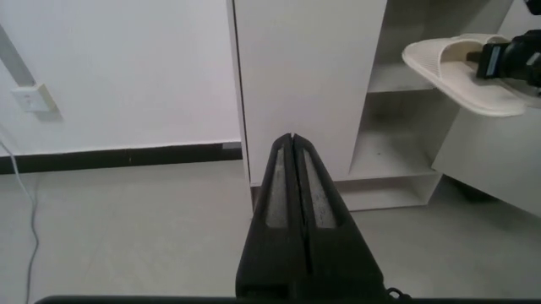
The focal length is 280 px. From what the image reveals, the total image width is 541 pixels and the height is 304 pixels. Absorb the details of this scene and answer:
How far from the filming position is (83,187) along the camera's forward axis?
760 millimetres

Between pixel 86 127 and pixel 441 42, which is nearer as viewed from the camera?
pixel 441 42

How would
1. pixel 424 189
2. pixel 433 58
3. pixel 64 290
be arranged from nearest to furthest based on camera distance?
pixel 433 58, pixel 64 290, pixel 424 189

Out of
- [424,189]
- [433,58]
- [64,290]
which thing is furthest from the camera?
[424,189]

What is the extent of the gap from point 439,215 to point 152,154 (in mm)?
794

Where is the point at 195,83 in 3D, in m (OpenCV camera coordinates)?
(-0.178, -0.178, 0.691)

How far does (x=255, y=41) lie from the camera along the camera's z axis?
1.343 feet

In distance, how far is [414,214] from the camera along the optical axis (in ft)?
2.300

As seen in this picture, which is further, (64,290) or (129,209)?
(129,209)

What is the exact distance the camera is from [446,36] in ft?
1.837

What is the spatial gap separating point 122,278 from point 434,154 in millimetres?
740

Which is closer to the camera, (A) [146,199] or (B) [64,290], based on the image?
(B) [64,290]

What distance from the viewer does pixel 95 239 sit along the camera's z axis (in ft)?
2.138

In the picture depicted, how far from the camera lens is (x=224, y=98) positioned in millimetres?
720

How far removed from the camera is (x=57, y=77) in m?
0.655

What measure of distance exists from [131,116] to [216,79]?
0.826ft

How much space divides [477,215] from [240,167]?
641mm

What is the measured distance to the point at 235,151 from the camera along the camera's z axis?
2.678 feet

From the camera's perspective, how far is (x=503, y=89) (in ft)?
1.045

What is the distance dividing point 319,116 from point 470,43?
0.238 meters

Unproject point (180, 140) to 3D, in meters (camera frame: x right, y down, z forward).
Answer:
(-0.246, -0.039, 0.786)

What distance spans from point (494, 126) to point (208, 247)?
24.65 inches

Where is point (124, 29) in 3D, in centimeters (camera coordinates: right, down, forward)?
(-31.4, -27.7, 60.6)
